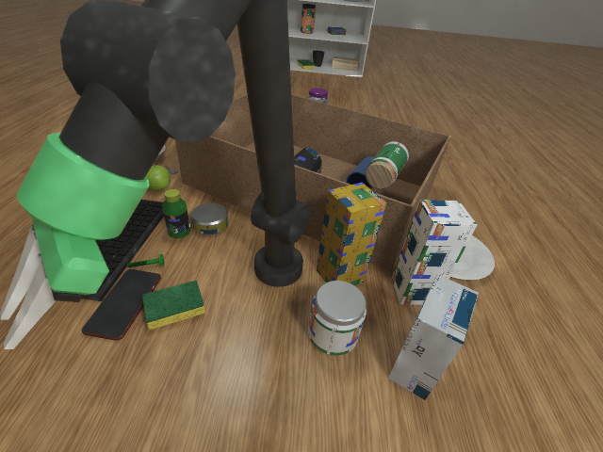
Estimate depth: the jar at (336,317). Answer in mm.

502

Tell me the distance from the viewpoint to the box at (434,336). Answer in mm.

435

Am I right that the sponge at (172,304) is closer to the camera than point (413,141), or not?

yep

